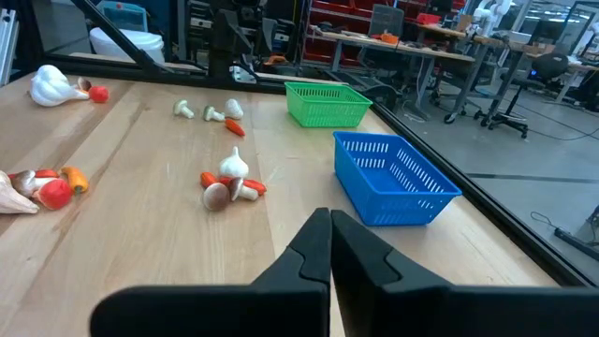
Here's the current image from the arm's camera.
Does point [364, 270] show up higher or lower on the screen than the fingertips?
lower
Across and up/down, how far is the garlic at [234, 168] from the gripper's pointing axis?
92 mm to the left and 76 mm down
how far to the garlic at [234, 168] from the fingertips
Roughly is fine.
284 mm
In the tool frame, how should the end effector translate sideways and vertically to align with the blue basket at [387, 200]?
83 mm to the right and 88 mm down
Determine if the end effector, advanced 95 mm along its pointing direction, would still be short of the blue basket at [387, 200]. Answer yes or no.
yes
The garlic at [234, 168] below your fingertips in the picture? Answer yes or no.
no
